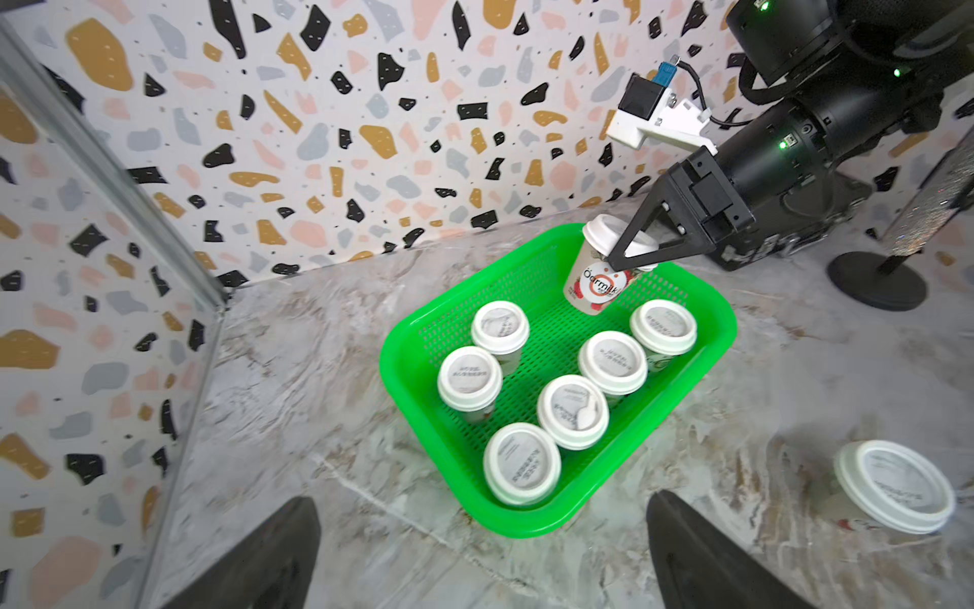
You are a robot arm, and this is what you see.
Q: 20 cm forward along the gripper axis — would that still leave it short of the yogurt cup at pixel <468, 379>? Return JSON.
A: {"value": true}
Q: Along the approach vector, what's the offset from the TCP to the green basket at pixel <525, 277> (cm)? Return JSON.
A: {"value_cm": 40.8}
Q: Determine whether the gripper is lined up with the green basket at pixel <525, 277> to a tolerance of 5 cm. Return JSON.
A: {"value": false}
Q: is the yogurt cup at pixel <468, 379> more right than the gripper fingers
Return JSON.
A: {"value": false}
